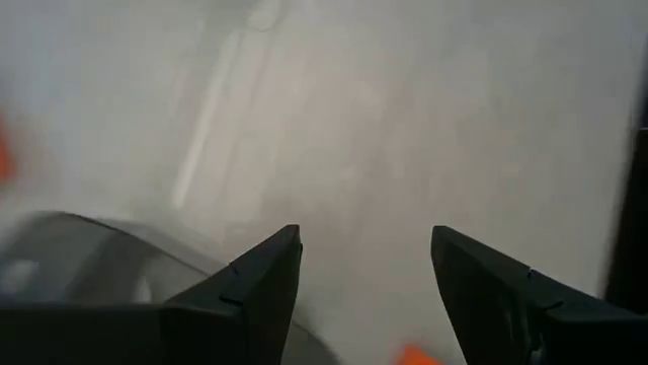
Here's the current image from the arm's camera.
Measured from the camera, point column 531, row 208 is 12.2 inches away.
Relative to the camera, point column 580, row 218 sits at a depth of 12.4 inches.
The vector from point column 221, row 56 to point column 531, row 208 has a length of 12.4 inches.
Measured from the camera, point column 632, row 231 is 12.8 inches away.
